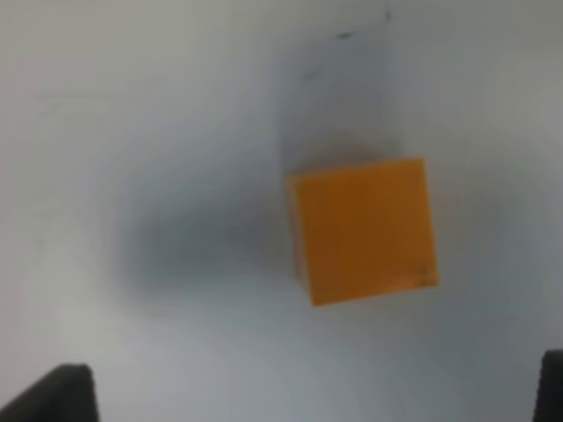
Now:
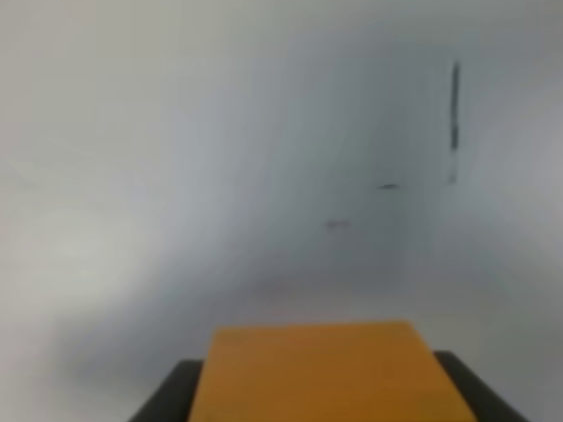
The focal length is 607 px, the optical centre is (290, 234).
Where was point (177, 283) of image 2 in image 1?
[214, 158]
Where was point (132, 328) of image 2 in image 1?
[191, 199]
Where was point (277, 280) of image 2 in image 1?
[285, 139]
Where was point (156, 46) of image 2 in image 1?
out of view
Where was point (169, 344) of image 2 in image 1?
[220, 204]
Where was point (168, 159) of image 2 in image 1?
[184, 68]
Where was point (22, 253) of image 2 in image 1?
[100, 162]
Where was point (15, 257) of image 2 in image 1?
[96, 166]
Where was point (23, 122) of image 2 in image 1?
[76, 67]
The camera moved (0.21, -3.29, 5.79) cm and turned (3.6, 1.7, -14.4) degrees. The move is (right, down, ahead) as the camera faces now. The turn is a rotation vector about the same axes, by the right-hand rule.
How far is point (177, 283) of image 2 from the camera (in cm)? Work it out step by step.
Same point in image 1: (214, 158)
Lens distortion: small
With the camera's turn undone = (214, 158) rotated by (-3.6, -1.7, 14.4) degrees = (213, 177)
Parallax in y = 177 - 283 = -106 px
Pixels from centre = 177 - 234 = -57 px
Depth = (focal length × move down - pixels from centre × move ahead) / parallax = (607 × (-3.29) - (-57) × 5.79) / (-106) = (-1997.03 - (-330.03)) / (-106) = -1667 / (-106) = 15.7 cm
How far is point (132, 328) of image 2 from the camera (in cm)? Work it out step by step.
Same point in image 1: (191, 199)
Lens distortion: small
With the camera's turn undone = (191, 199) rotated by (-3.6, -1.7, 14.4) degrees = (180, 211)
Parallax in y = 211 - 328 = -117 px
Pixels from centre = 211 - 234 = -23 px
Depth = (focal length × move down - pixels from centre × move ahead) / parallax = (607 × (-3.29) - (-23) × 5.79) / (-117) = (-1997.03 - (-133.17)) / (-117) = -1863.86 / (-117) = 15.9 cm
